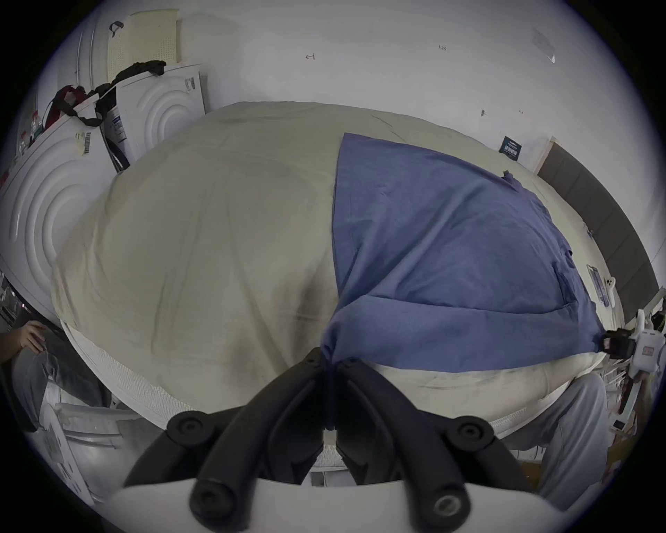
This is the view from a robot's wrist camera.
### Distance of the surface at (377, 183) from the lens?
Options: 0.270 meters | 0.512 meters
0.270 meters

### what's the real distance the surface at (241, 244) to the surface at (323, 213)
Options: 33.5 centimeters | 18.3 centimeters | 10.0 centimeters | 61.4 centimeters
10.0 centimeters

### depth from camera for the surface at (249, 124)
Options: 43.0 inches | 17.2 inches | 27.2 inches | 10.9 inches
17.2 inches

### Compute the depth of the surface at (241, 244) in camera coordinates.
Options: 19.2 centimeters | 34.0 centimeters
19.2 centimeters

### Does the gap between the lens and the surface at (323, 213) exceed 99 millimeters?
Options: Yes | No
Yes

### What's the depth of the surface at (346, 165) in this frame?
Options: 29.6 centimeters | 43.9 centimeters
29.6 centimeters

